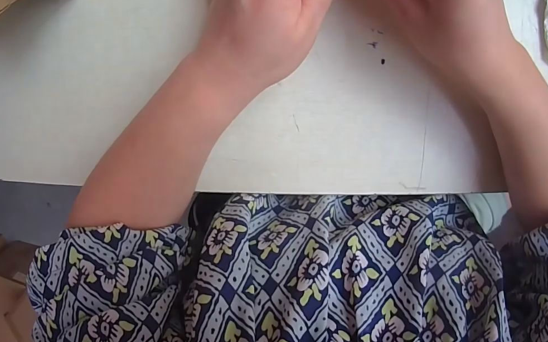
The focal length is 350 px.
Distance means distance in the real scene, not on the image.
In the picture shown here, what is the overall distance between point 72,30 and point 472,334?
1.369ft

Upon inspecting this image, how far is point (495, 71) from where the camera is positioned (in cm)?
16.2

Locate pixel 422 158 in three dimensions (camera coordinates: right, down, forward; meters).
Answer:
(0.124, -0.010, 0.269)

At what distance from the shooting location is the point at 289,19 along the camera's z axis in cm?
17.5

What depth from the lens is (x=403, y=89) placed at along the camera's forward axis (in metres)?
0.253

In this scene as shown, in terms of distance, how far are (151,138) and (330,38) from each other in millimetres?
150

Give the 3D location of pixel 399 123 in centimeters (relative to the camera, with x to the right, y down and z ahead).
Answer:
(10.1, -3.8, 26.4)

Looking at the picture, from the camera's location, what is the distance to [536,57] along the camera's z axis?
22.0 centimetres

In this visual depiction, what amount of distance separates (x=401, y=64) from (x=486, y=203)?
31.1 cm

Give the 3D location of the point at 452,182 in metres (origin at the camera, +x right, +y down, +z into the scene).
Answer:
(0.156, 0.011, 0.272)

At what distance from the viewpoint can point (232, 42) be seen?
189 mm

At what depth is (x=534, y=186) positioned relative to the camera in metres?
0.198

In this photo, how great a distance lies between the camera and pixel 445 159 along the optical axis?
0.267 meters

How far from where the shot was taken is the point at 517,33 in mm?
217

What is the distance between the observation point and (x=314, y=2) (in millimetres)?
178
